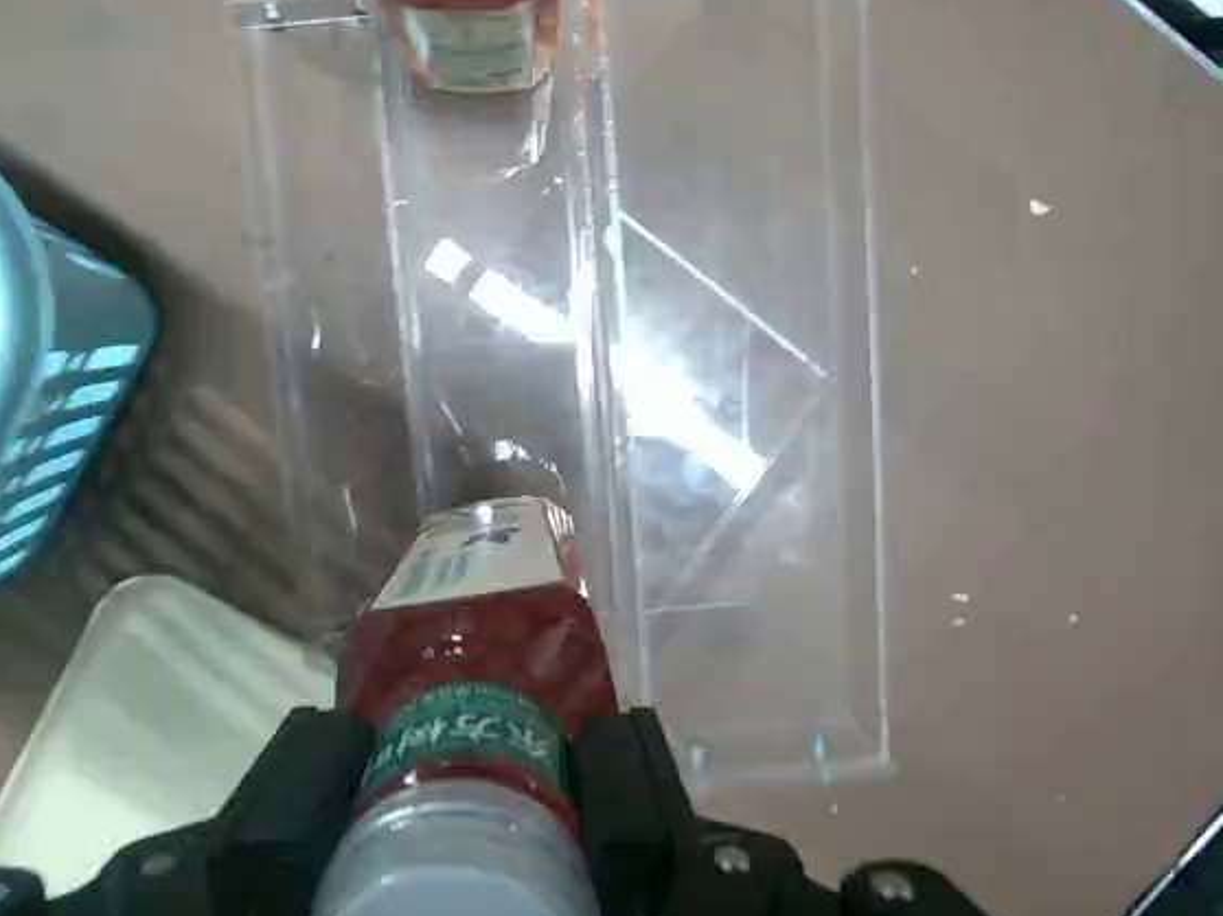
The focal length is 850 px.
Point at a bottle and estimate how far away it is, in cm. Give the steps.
Position in the image: (470, 9)
Edges: (386, 19), (557, 19)
Size in the image = 557 - 386 = 171 px
Physical size ≈ 5.5 cm
Depth = focal length * physical size / size in the image = 850 * 5.5 / 171 = 27.3 cm
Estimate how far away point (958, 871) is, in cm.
45.9
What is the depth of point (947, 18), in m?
0.40
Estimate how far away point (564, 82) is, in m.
0.40
